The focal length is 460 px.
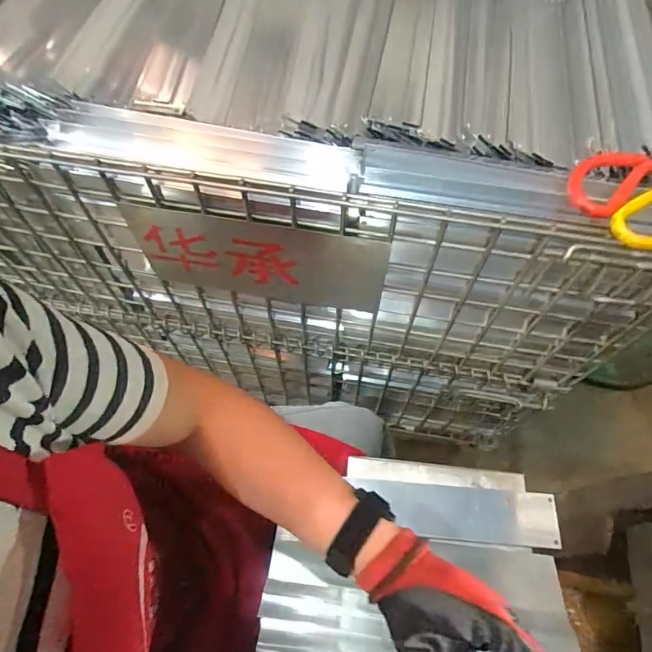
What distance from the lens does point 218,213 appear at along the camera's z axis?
49.4 centimetres

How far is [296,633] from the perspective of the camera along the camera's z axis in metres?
0.470

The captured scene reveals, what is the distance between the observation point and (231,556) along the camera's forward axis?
50.3 centimetres

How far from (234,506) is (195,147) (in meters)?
0.394

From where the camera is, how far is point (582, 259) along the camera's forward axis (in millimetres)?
449

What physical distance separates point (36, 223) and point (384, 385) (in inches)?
23.44

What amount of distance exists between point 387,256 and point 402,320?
145 mm

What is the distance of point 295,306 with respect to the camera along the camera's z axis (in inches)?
25.33

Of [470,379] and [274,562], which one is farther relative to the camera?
[470,379]

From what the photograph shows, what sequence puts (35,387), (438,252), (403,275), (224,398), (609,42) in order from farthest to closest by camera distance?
1. (609,42)
2. (403,275)
3. (438,252)
4. (224,398)
5. (35,387)

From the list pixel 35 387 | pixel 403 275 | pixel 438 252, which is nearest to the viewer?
pixel 35 387

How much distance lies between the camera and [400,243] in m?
0.487

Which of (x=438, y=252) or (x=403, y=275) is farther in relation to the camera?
(x=403, y=275)

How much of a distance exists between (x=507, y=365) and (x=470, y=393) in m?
0.125

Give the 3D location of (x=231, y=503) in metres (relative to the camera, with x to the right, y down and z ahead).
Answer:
(-0.106, 0.199, 0.515)

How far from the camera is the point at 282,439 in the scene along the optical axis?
383 millimetres

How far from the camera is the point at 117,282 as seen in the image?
2.221 feet

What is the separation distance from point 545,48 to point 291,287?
55.0cm

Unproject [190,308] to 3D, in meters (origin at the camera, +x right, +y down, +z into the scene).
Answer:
(-0.209, -0.027, 0.707)

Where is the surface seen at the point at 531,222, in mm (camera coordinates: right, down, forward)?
(192, -97, 430)

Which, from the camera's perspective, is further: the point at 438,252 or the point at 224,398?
the point at 438,252

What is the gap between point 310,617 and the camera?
481 millimetres

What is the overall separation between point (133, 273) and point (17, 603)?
0.502 metres
